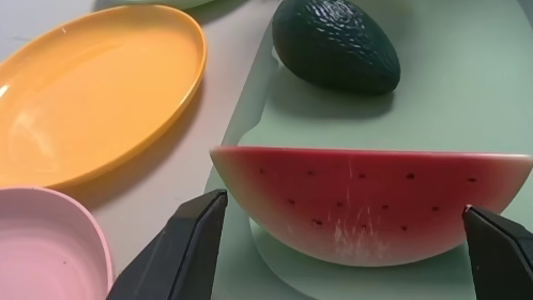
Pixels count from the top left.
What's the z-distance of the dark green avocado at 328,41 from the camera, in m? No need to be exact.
~0.26 m
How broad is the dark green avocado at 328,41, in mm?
~55 mm
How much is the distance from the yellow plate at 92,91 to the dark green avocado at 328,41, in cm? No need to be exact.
~21 cm
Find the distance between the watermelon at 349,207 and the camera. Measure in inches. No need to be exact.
~7 in
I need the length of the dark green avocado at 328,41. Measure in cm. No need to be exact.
~9 cm
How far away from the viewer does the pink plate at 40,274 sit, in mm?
~249 mm
